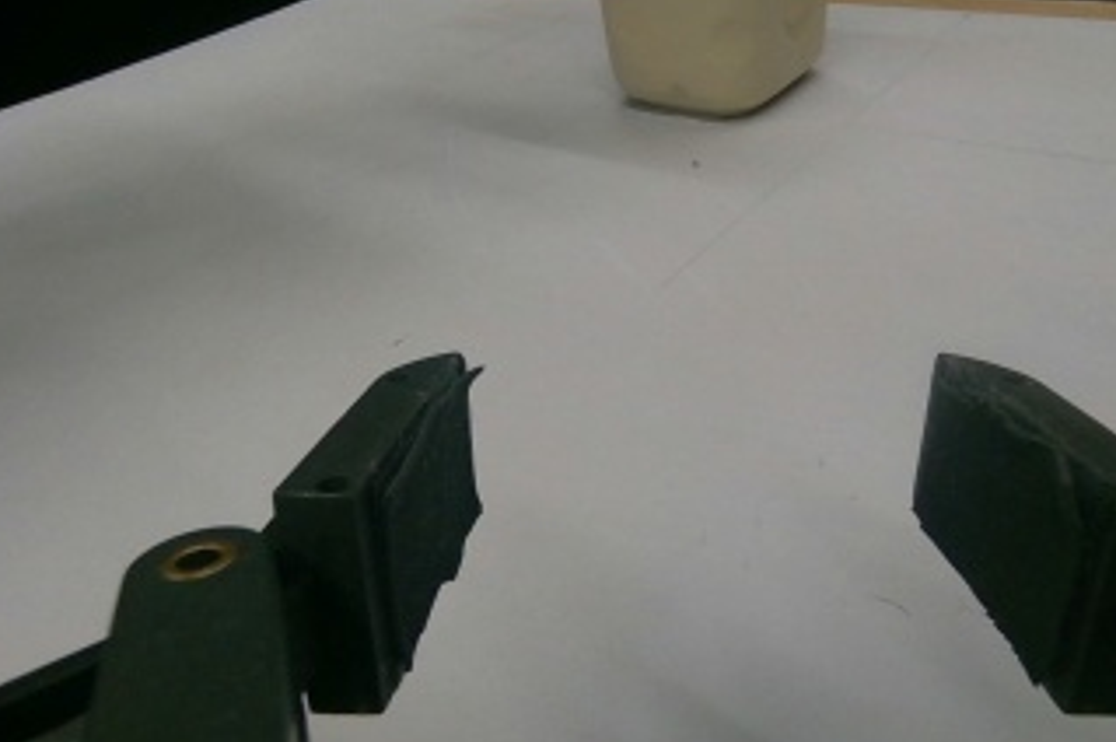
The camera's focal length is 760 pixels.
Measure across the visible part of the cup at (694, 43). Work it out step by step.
Actual size ≈ 9.4 cm
Edge pixels: (606, 43), (820, 43)
Apparent size = 820 − 606 = 214 px
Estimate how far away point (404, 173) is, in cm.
33.0
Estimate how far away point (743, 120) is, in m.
0.33
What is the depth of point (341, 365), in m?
0.23
